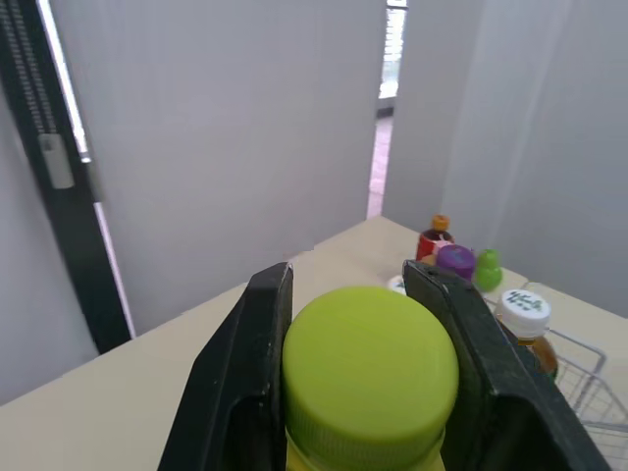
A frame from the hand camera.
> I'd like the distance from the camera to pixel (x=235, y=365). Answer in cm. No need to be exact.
That's 6 cm.
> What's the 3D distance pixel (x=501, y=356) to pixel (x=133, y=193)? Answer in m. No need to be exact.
Roughly 0.71 m.
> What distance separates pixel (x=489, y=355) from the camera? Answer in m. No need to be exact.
0.06 m.
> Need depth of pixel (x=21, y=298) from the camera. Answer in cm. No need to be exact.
That's 60 cm.
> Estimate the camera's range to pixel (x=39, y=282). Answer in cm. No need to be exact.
Pixel (x=39, y=282) sits about 61 cm away.
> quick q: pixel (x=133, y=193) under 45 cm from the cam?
No.
